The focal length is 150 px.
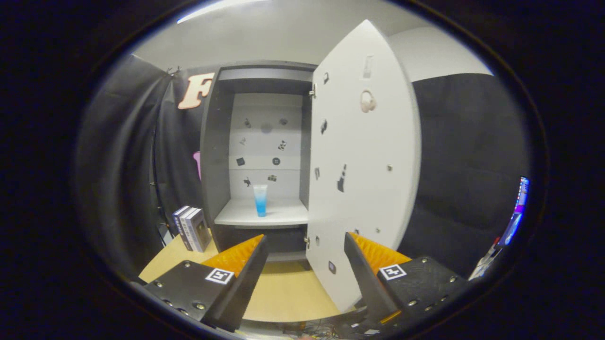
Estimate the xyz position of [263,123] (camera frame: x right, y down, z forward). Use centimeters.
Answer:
(-20.3, -29.3, 68.6)

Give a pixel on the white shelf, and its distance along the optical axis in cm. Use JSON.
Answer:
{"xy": [279, 218], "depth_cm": 50.8}

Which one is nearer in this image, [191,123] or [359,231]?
[359,231]

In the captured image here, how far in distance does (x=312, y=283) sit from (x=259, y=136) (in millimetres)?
789

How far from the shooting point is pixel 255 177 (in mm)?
706

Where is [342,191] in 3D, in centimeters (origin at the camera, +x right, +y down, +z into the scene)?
(7.0, 3.4, 29.3)

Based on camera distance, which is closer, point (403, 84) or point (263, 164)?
point (403, 84)

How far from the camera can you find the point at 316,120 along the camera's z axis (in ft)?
1.371

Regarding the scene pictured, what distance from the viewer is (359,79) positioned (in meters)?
0.211

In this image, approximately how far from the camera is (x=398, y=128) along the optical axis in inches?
6.18

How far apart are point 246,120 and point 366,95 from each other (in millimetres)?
616

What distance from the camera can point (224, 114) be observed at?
20.62 inches

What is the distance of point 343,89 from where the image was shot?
26.8 cm

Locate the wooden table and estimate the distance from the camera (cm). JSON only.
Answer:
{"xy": [283, 288], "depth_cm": 44.9}

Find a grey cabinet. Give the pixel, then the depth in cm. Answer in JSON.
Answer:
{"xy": [212, 156], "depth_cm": 45.7}

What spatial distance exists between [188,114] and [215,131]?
512mm

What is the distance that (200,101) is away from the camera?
662 millimetres

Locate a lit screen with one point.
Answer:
(517, 212)

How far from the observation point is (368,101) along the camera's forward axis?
201mm

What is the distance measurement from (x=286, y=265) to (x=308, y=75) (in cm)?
92.2

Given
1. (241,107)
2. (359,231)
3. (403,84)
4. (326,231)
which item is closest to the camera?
(403,84)
